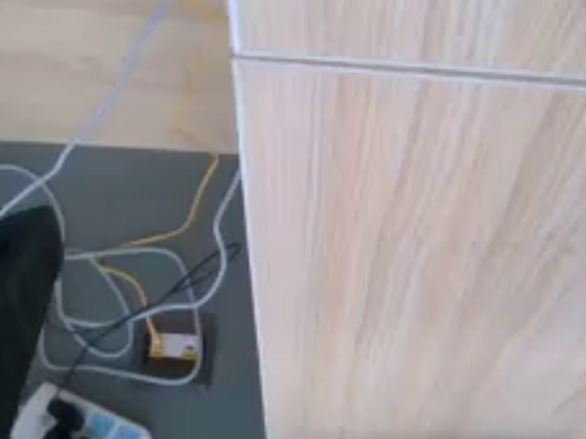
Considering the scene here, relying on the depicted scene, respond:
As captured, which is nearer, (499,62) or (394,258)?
(499,62)

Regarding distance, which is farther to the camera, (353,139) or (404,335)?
(404,335)

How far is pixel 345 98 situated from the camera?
45.5cm

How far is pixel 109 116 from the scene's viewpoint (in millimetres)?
1187

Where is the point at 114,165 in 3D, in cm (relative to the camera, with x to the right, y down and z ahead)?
(-25.2, -7.3, 122.9)

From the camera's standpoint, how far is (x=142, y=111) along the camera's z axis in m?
1.17

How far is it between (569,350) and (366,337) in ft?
0.56

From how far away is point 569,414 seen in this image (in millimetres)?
838

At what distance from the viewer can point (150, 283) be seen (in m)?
1.15

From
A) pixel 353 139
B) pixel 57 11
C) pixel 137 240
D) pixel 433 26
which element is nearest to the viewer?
pixel 433 26

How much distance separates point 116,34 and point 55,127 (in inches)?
8.66

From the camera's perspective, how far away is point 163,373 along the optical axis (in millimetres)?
1096

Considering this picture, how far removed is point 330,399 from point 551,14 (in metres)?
0.53

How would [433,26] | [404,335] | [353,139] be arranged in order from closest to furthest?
[433,26] < [353,139] < [404,335]

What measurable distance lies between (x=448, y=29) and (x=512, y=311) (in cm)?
30.7

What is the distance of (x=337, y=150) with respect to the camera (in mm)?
494

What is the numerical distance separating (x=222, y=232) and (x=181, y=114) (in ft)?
0.55

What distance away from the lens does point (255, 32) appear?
16.51 inches

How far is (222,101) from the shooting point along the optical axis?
3.768 feet

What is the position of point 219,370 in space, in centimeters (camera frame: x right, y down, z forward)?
(-9.4, 19.6, 109.9)

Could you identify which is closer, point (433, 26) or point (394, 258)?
point (433, 26)

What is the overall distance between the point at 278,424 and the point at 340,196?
1.499ft

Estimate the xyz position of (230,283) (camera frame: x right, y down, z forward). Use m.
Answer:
(-0.084, 0.088, 1.149)
